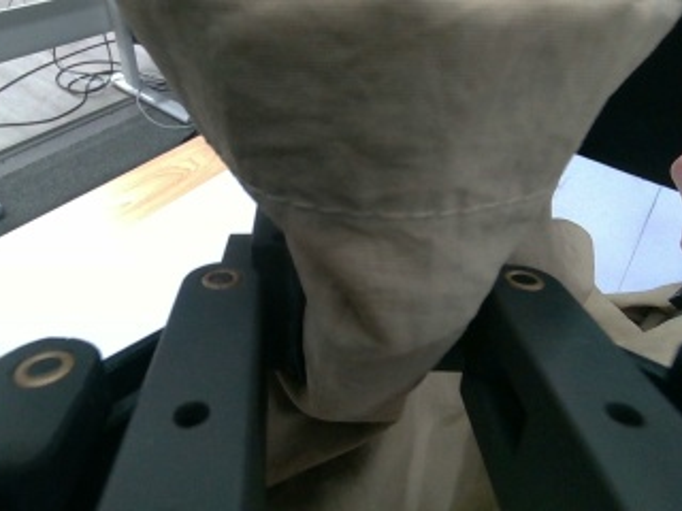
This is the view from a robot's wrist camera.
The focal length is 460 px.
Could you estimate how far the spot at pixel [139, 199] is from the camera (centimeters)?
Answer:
48 centimeters
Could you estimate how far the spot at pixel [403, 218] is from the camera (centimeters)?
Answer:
6 centimeters
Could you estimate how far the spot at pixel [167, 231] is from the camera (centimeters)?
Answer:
43 centimeters
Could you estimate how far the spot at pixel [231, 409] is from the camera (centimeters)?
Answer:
5 centimeters
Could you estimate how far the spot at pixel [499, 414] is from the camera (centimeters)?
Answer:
8 centimeters
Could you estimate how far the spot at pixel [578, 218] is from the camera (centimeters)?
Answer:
51 centimeters
